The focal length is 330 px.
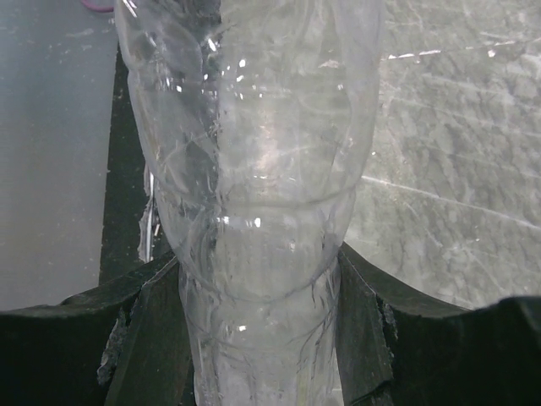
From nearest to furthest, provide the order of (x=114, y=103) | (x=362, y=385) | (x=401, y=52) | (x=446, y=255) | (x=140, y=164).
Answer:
(x=362, y=385)
(x=446, y=255)
(x=401, y=52)
(x=140, y=164)
(x=114, y=103)

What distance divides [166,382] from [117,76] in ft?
1.16

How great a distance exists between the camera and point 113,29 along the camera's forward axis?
14.82 inches

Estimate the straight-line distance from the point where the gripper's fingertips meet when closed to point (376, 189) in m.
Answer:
0.17

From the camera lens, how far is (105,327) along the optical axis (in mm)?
64

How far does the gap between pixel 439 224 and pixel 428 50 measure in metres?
0.16

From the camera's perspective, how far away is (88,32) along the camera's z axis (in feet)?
1.26

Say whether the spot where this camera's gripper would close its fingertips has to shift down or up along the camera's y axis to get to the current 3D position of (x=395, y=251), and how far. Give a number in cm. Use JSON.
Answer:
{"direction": "down", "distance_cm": 2.3}

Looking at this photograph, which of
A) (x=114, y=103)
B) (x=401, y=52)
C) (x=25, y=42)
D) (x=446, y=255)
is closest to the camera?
(x=446, y=255)

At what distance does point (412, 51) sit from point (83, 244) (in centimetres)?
36.8

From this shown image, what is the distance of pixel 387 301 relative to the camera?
75 millimetres

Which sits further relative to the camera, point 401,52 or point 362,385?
point 401,52

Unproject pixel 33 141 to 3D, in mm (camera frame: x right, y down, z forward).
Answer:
(-273, -67, 368)

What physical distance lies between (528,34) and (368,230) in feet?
0.73

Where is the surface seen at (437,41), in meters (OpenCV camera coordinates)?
(0.148, -0.147, 0.302)

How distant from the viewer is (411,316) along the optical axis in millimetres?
60

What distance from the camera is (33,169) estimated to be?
36.0cm

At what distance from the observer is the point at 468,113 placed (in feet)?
0.93

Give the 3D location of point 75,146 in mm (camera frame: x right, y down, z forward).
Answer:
(-217, -59, 354)

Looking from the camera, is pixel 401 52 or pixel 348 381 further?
pixel 401 52

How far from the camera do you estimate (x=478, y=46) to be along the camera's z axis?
11.57 inches

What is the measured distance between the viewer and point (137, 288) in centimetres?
8.6

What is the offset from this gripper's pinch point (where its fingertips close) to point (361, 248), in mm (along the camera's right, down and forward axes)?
(76, 21, 130)

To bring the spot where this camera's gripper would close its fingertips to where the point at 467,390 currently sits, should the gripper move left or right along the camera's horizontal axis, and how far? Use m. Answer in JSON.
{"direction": "right", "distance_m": 0.030}

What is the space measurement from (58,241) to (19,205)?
0.07m

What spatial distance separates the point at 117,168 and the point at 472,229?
1.089ft

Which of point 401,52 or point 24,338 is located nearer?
point 24,338
